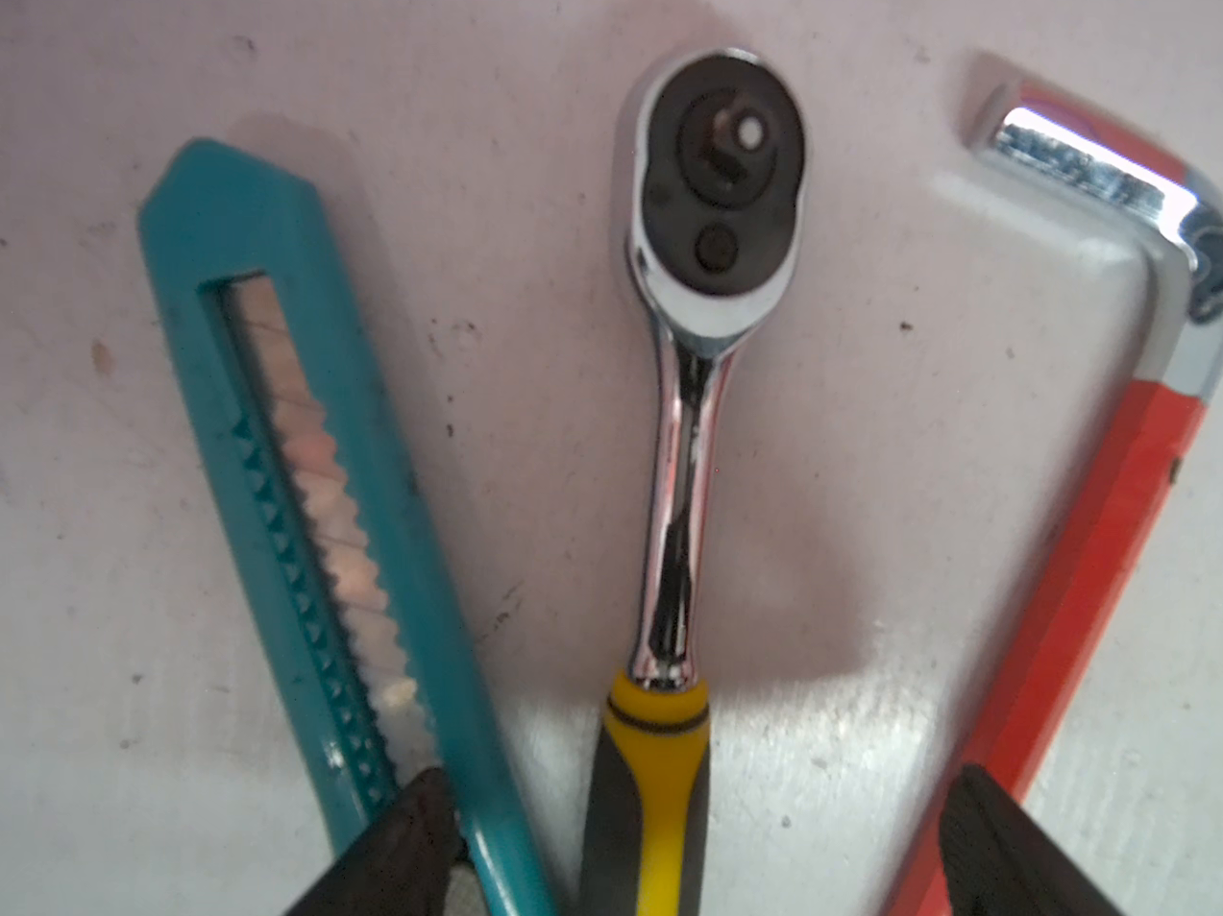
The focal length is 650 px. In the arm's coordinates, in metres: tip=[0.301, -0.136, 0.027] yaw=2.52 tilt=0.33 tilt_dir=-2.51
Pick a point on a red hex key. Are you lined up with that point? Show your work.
Red hex key: at (1104, 527)
Going straight down, the gripper lands at: (684, 791)
Gap right in the image: about 0.070 m
Gap up in the image: about 0.036 m
Image right, in the arm's axes = (cos(yaw), sin(yaw)) = (cos(2.52), sin(2.52)) = (-0.813, 0.582)
Image up, in the arm's axes = (-sin(yaw), cos(yaw)) = (-0.582, -0.813)
Move = gap right * image right + gap up * image up = 0.070 * (-0.813, 0.582) + 0.036 * (-0.582, -0.813) = (-0.078, 0.011) m
Target = tip + move = (0.301, -0.136) + (-0.078, 0.011) = (0.223, -0.125) m
Distance to move = sqrt((-0.078)^2 + 0.011^2) = 0.079 m
Lined up (within 0.02 m)? 0.079 >= 0.02, so no
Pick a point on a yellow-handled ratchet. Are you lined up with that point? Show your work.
Yellow-handled ratchet: at (684, 495)
Going straight down, the gripper lands at: (684, 791)
Gap right in the image: about 0.001 m
Gap up in the image: about 0.043 m
Image right, in the arm's axes = (cos(yaw), sin(yaw)) = (cos(2.52), sin(2.52)) = (-0.813, 0.582)
Image up, in the arm's axes = (-sin(yaw), cos(yaw)) = (-0.582, -0.813)
Move = gap right * image right + gap up * image up = 0.001 * (-0.813, 0.582) + 0.043 * (-0.582, -0.813) = (-0.026, -0.034) m
Target = tip + move = (0.301, -0.136) + (-0.026, -0.034) = (0.275, -0.170) m
Distance to move = sqrt((-0.026)^2 + (-0.034)^2) = 0.043 m
Lined up (within 0.02 m)? 0.043 >= 0.02, so no
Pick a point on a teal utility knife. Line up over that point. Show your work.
Teal utility knife: at (324, 495)
Going straight down, the gripper lands at: (684, 791)
Gap right in the image: about -0.055 m
Gap up in the image: about 0.042 m
Image right, in the arm's axes = (cos(yaw), sin(yaw)) = (cos(2.52), sin(2.52)) = (-0.813, 0.582)
Image up, in the arm's axes = (-sin(yaw), cos(yaw)) = (-0.582, -0.813)
Move = gap right * image right + gap up * image up = -0.055 * (-0.813, 0.582) + 0.042 * (-0.582, -0.813) = (0.020, -0.066) m
Target = tip + move = (0.301, -0.136) + (0.020, -0.066) = (0.321, -0.202) m
Distance to move = sqrt(0.020^2 + (-0.066)^2) = 0.069 m
Lined up before the move (within 0.02 m)? 0.069 >= 0.02, so no
